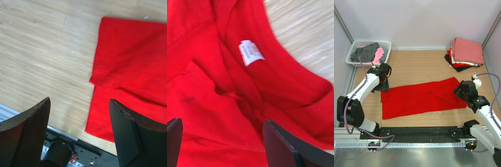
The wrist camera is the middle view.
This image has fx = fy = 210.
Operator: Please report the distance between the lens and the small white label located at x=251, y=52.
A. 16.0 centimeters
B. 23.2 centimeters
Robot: B. 23.2 centimeters
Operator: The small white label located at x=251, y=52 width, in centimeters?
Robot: 1.9 centimeters
